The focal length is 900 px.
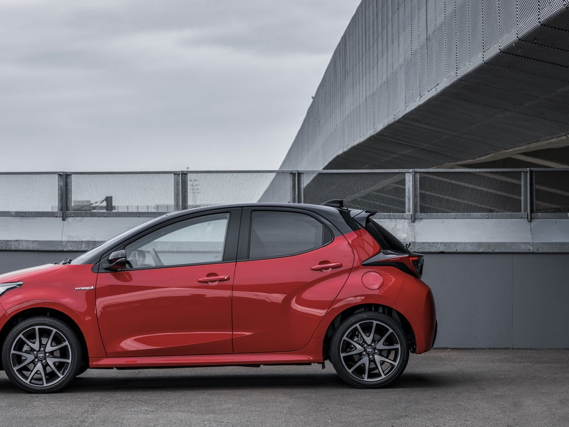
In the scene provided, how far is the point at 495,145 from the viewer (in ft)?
71.7

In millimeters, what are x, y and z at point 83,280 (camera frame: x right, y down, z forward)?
(-1690, 563, 7554)

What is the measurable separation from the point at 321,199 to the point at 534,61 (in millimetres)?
3782

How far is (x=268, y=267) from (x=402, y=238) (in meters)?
4.07

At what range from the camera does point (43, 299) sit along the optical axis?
7483mm

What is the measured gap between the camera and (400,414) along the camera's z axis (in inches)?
260

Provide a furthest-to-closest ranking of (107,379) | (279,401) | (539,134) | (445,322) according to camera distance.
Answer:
1. (539,134)
2. (445,322)
3. (107,379)
4. (279,401)

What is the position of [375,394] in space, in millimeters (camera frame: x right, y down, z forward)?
(745, 1482, 7397)

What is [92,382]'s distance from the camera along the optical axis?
27.2 feet

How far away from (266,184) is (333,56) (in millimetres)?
29450

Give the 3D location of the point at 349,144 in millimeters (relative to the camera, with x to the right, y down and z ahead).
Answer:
(2337, -2484, 32630)

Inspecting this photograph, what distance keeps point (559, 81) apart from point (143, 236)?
8.22 metres

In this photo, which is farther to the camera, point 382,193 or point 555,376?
point 382,193

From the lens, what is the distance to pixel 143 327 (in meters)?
7.50

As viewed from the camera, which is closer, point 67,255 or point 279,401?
point 279,401

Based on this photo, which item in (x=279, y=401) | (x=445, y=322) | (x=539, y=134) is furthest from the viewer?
(x=539, y=134)

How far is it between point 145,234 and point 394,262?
2145 millimetres

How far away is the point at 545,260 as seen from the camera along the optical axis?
11.3m

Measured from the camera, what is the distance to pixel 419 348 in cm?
770

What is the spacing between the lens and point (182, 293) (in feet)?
24.7

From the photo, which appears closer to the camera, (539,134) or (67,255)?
(67,255)

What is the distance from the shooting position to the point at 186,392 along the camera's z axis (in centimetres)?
769

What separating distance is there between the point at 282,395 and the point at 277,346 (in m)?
0.41
